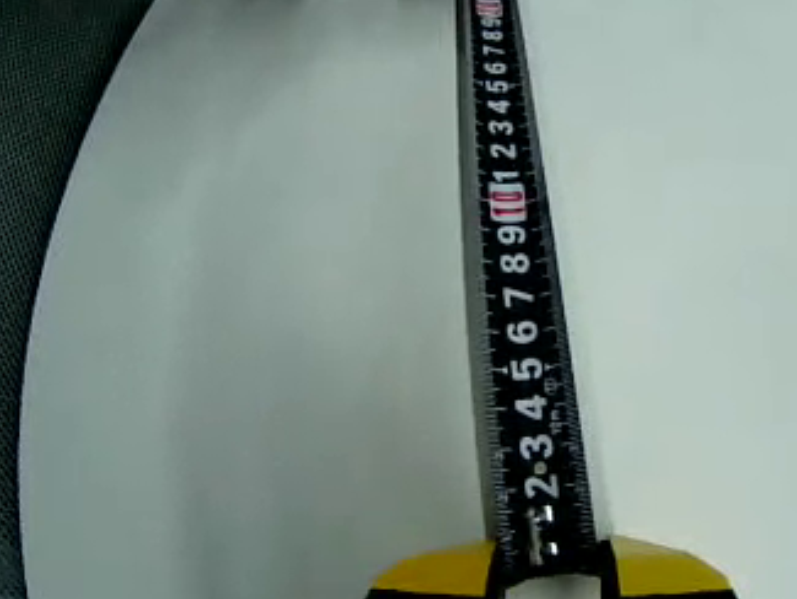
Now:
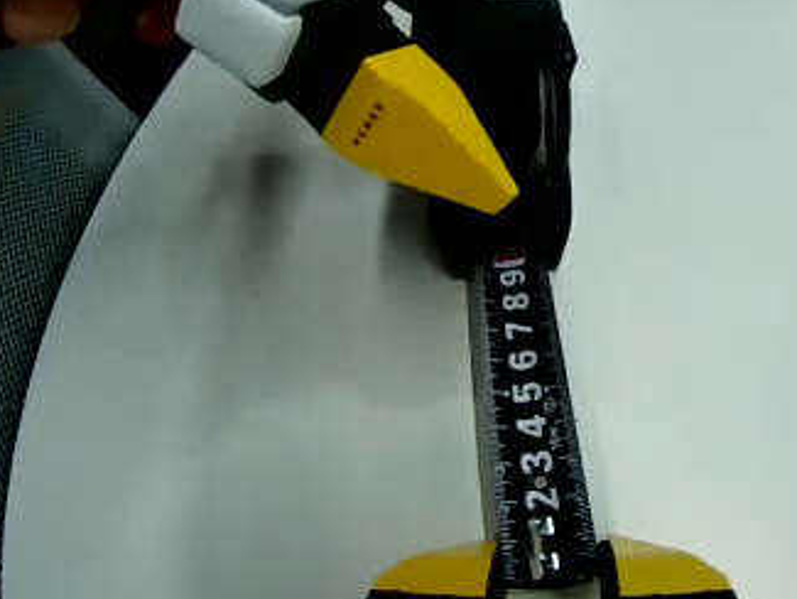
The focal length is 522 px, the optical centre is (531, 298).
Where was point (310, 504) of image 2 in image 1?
[334, 122]
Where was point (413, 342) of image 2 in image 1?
[417, 26]
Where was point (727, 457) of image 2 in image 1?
[647, 82]
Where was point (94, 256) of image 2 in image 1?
[148, 38]
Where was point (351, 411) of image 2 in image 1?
[370, 66]
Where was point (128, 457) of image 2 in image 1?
[182, 138]
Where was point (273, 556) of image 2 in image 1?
[301, 160]
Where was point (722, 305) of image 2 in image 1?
[644, 5]
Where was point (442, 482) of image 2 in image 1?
[436, 94]
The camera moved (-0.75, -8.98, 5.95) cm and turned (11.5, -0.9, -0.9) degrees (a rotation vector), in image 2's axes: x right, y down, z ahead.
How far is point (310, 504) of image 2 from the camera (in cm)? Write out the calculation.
In image 1: (334, 122)
Lens distortion: too large to triangulate
Depth by eye ≈ 13.2 cm
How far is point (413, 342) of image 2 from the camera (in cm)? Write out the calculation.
In image 1: (417, 26)
Lens distortion: too large to triangulate
Depth by eye ≈ 16.1 cm
